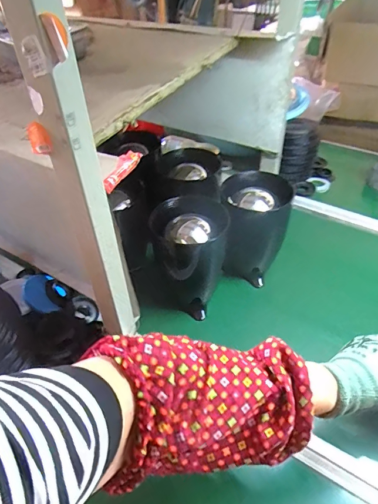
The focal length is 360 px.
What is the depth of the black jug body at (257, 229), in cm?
71.5
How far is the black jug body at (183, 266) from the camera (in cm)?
66.2
